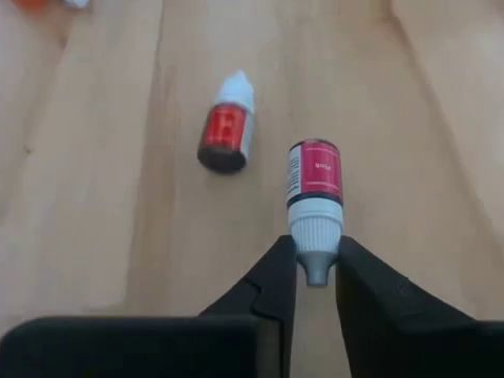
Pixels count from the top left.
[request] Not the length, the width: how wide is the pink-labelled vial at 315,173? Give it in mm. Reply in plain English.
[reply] The pink-labelled vial at 315,173 measures 16 millimetres across.
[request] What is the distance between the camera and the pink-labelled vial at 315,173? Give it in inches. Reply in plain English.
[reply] The pink-labelled vial at 315,173 sits 4.2 inches from the camera.
